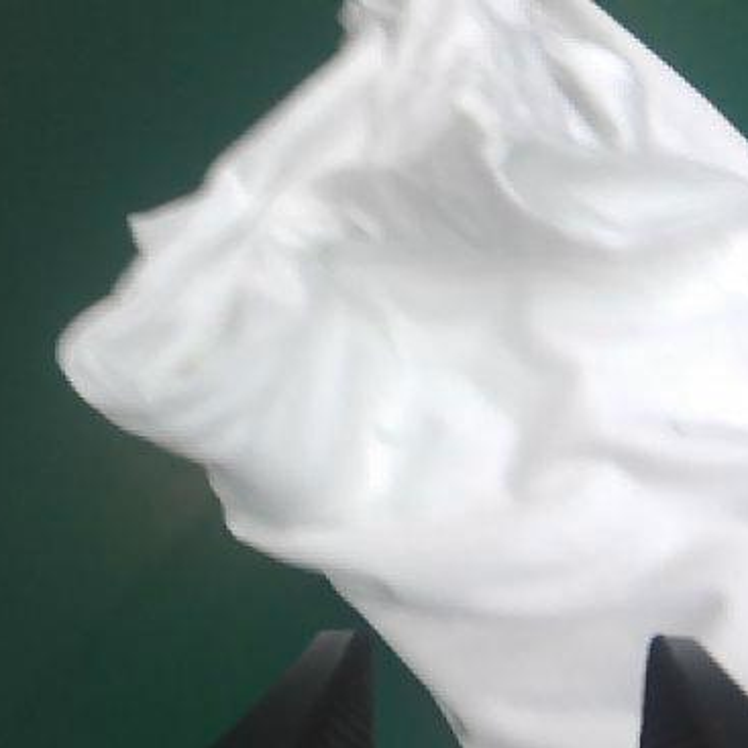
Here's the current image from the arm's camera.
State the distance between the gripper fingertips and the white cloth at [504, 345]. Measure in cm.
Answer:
18.4 centimeters
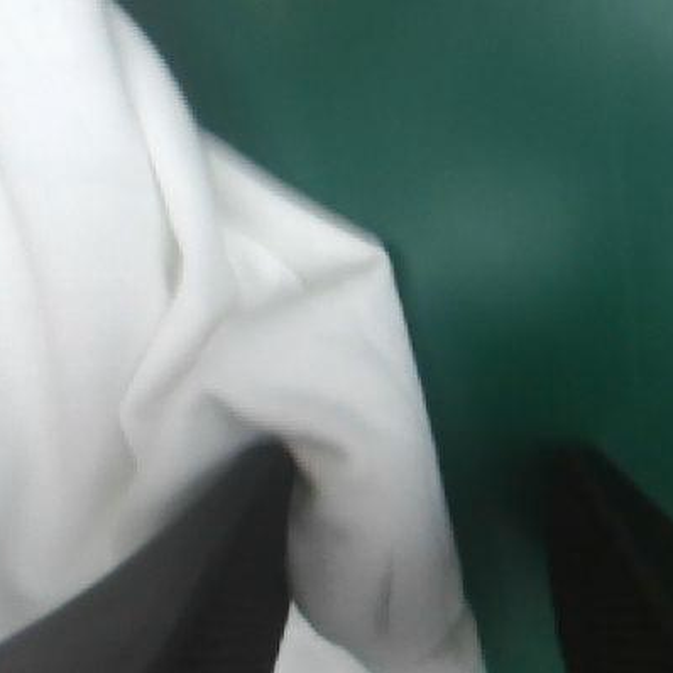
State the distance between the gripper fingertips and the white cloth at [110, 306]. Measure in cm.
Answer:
5.3 centimeters
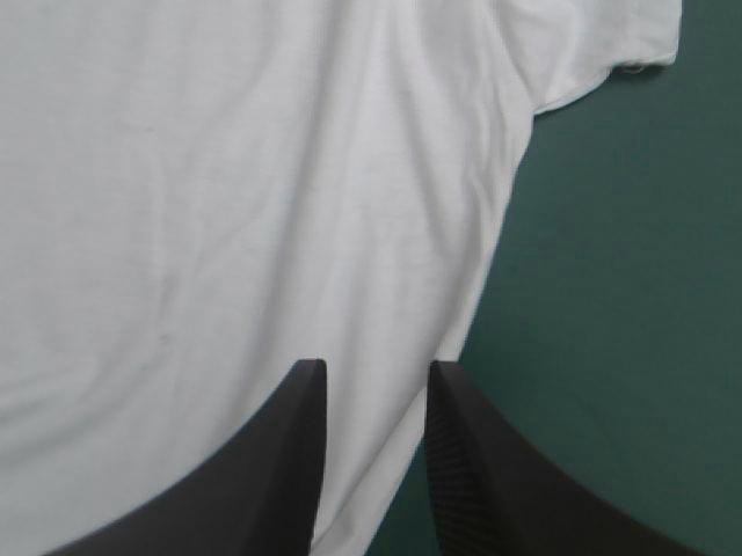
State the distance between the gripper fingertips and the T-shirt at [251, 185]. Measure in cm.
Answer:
15.4 centimeters
